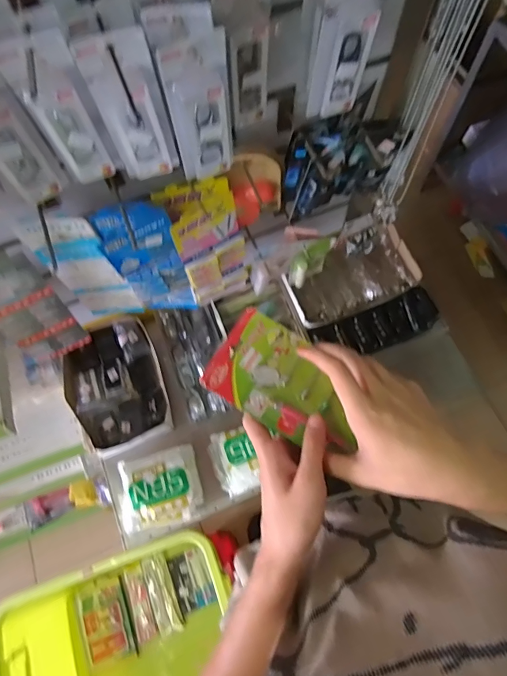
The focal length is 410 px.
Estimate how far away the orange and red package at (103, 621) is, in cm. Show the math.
Endpoints: (97, 582), (113, 659)
True size ≈ 21.3 cm
Apparent size = sqrt((113 - 97)^2 + (659 - 582)^2) = 79 px
Distance = focal length * true size / apparent size = 410 * 21.3 / 79 = 110.5 cm
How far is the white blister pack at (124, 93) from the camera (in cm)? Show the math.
Endpoints: (105, 33), (148, 179)
True size ≈ 14.7 cm
Apparent size = sqrt((148 - 105)^2 + (179 - 33)^2) = 152 px
Distance = focal length * true size / apparent size = 410 * 14.7 / 152 = 39.7 cm
